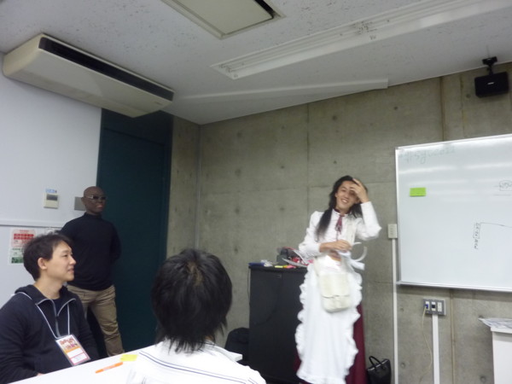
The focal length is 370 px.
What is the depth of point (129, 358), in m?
1.821
